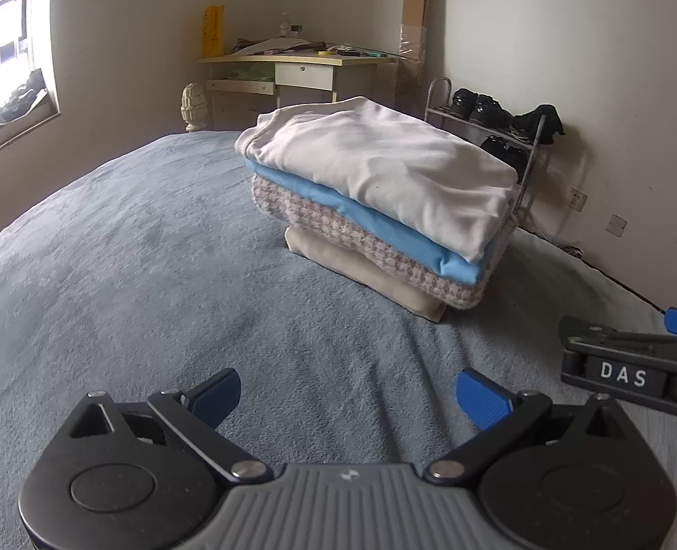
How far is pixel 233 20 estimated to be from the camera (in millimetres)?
1255

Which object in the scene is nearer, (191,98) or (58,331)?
(58,331)

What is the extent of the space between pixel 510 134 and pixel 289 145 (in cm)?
96.0

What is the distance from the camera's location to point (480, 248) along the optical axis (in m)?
0.234

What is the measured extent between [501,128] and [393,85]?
49.5 cm

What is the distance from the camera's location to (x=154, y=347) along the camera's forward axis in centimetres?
31.9

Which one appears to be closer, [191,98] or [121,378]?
[121,378]

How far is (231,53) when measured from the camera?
1.333 metres

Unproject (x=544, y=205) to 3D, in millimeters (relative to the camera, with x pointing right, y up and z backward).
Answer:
(794, 280, -1113)

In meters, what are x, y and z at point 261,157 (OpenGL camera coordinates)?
(-0.080, 0.122, -0.329)

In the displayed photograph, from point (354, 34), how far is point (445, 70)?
0.457 m

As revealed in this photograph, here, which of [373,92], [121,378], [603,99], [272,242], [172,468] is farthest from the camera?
[373,92]

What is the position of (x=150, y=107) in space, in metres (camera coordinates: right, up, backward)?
(-0.887, 0.800, -1.269)

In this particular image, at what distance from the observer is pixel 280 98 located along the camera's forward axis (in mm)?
1221

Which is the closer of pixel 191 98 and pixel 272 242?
pixel 272 242

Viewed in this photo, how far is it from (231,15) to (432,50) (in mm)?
985

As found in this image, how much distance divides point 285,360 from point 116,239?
0.375 m

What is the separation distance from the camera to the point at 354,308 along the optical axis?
355 mm

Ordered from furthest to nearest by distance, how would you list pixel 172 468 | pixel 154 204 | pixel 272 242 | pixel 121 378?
1. pixel 154 204
2. pixel 272 242
3. pixel 121 378
4. pixel 172 468

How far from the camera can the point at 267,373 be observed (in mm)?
300

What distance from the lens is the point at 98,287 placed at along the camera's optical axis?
384mm

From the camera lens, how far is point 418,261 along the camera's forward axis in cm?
27.8

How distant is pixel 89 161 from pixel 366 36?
4.400 ft
